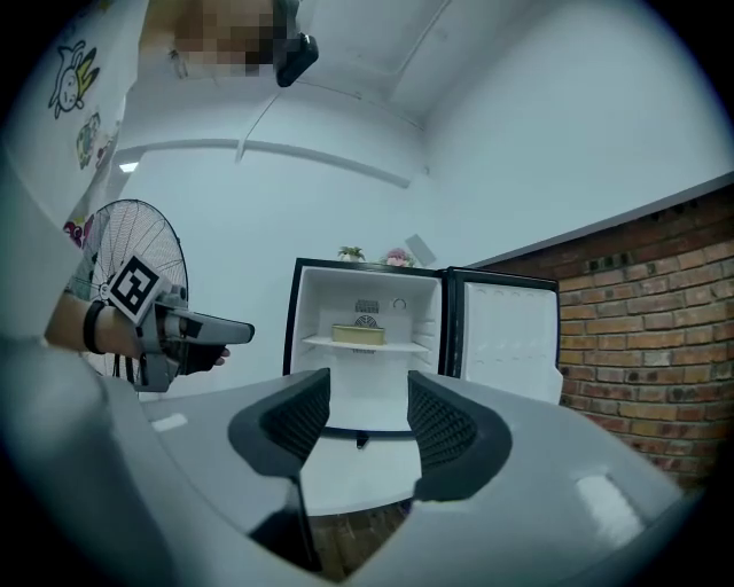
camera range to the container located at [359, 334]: 48 cm
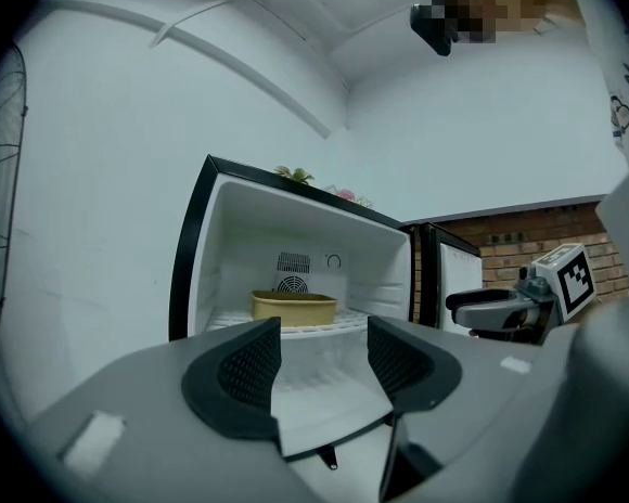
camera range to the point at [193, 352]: 6 cm
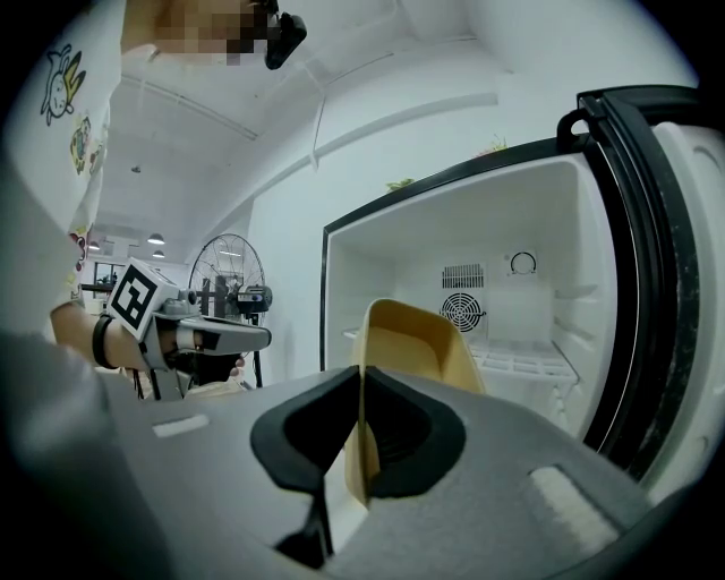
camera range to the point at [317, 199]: 103 cm
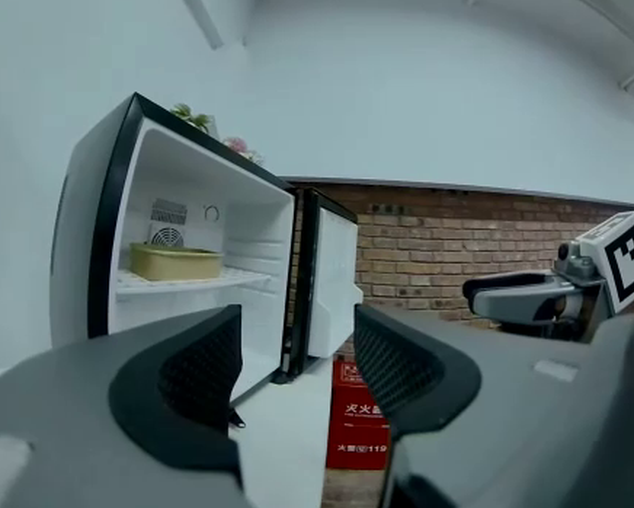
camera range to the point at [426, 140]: 92 cm
